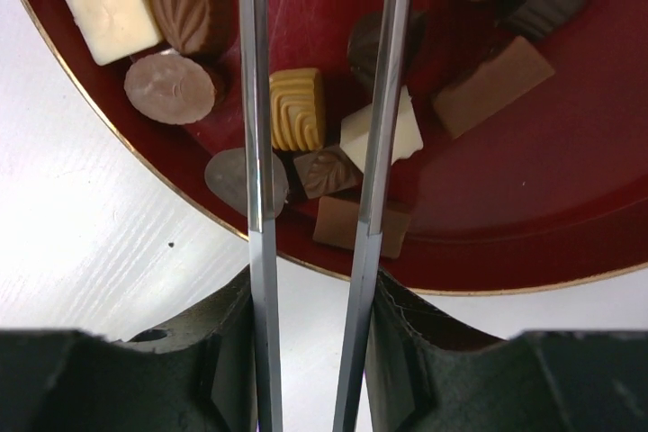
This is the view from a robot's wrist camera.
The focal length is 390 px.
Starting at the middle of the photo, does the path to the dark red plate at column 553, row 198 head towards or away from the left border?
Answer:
away from
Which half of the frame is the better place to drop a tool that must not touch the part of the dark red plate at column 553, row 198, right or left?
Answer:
left
